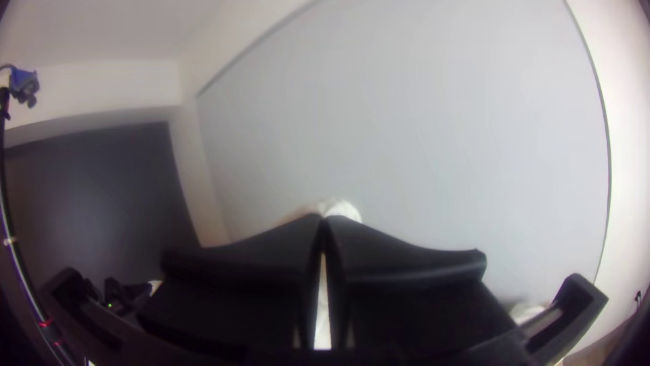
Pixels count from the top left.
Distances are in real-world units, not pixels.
distance from the spot at pixel 495,34 to the spot at pixel 502,38: 2.3 cm
depth margin the spot at pixel 207,217 over the spot at pixel 458,141: 83.8 cm
the spot at pixel 422,9 camera range: 57.3 cm
the spot at pixel 141,210 depth estimate: 130.9 cm
the spot at pixel 422,9 → the spot at pixel 141,210 length: 203.0 cm
foreground pick, the spot at pixel 502,38 vs the spot at pixel 153,236: the spot at pixel 502,38
